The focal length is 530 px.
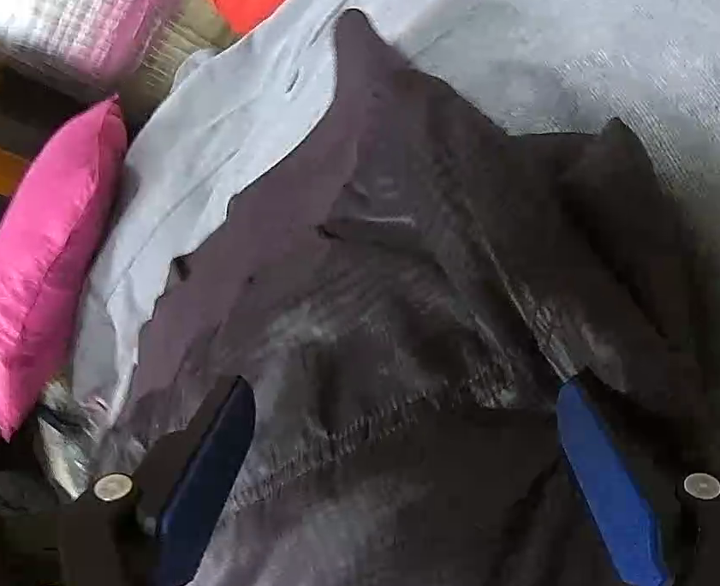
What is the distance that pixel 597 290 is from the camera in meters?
0.11

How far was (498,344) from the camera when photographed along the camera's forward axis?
0.14 metres

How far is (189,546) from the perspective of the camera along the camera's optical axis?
81 millimetres

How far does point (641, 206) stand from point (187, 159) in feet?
1.54

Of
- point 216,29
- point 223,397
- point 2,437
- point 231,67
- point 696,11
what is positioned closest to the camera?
point 223,397

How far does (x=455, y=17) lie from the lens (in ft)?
0.80

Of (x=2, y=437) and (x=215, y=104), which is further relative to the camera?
(x=2, y=437)

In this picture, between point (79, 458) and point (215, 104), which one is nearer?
point (215, 104)

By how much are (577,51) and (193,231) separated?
374 mm

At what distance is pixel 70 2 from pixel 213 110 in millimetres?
499

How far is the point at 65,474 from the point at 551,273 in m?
0.79

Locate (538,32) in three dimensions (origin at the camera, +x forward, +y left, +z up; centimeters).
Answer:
(19.3, -7.5, 10.9)

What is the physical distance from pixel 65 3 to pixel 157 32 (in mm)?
182

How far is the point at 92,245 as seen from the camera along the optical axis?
0.54 m

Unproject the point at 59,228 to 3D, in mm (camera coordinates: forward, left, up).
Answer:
(498, 325, 61)

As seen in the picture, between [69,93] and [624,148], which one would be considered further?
[69,93]

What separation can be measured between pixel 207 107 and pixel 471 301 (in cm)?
44.6

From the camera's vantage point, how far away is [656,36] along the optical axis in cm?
14.6

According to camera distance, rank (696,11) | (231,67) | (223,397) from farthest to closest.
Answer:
1. (231,67)
2. (696,11)
3. (223,397)

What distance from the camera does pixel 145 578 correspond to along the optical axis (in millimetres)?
65

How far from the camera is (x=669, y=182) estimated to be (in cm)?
13.4

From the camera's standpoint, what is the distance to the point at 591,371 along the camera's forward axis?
106mm

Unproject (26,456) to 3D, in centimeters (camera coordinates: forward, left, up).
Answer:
(67.2, 52.0, -26.6)
